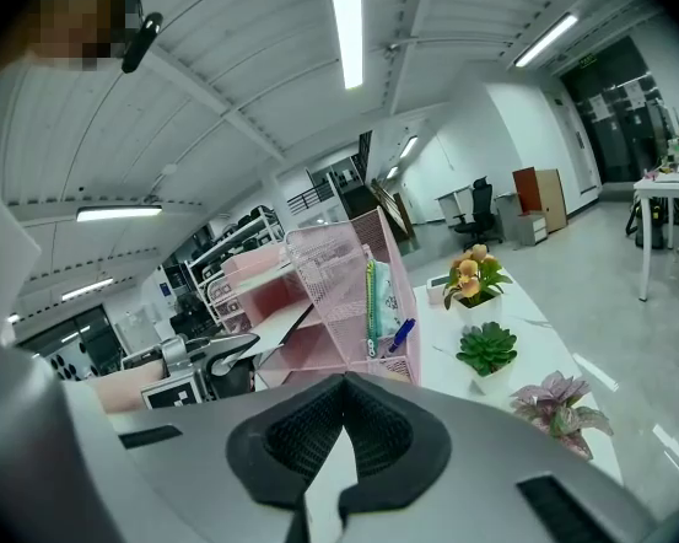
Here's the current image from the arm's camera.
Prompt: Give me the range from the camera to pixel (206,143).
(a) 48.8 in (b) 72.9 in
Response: b

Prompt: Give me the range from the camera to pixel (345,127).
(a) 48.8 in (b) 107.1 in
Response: b

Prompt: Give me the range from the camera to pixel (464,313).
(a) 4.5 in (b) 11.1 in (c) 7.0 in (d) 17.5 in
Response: b

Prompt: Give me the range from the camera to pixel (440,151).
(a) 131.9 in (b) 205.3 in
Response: a

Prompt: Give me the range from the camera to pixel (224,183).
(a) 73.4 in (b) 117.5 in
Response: b

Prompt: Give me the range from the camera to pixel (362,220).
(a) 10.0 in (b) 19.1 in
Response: b

